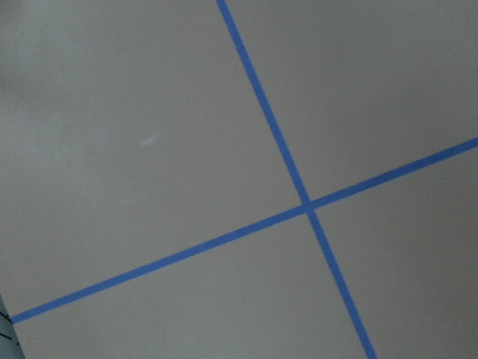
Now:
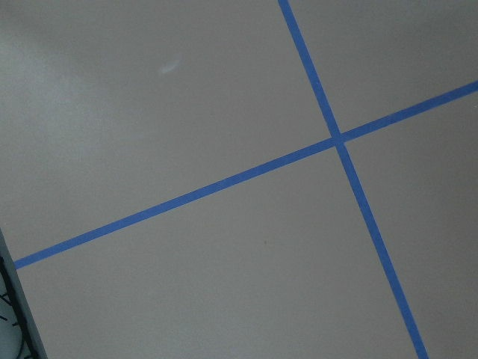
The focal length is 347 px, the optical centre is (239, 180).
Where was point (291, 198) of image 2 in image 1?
[266, 261]
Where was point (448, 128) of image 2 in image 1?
[410, 196]
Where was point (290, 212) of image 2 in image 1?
[265, 274]
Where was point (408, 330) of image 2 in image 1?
out of view
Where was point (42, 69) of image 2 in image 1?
[32, 139]
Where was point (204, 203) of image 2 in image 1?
[185, 265]
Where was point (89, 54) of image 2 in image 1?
[76, 126]
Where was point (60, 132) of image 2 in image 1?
[51, 198]
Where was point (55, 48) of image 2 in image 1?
[44, 120]
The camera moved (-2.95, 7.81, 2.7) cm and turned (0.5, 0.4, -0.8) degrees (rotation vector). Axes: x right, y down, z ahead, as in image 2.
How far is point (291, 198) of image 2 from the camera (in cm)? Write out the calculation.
Match in image 1: (266, 261)
Lens distortion: small
Corrected for the turn = (266, 261) rotated by (-0.5, -0.4, 0.8) degrees = (262, 265)
Disparity in y = 265 − 198 = 67 px
Pixels from centre = 265 − 180 = 85 px
Depth = (focal length × move down − pixels from centre × move ahead) ÷ disparity = (347 × 7.81 − 85 × 2.7) ÷ 67 = (2710.07 − 229.5) ÷ 67 = 2480.57 ÷ 67 = 37.0 cm
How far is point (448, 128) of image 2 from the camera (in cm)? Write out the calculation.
Match in image 1: (410, 196)
Lens distortion: small
Corrected for the turn = (410, 196) rotated by (-0.5, -0.4, 0.8) degrees = (407, 201)
Disparity in y = 201 − 128 = 73 px
Pixels from centre = 201 − 180 = 21 px
Depth = (focal length × move down − pixels from centre × move ahead) ÷ disparity = (347 × 7.81 − 21 × 2.7) ÷ 73 = (2710.07 − 56.7) ÷ 73 = 2653.37 ÷ 73 = 36.3 cm
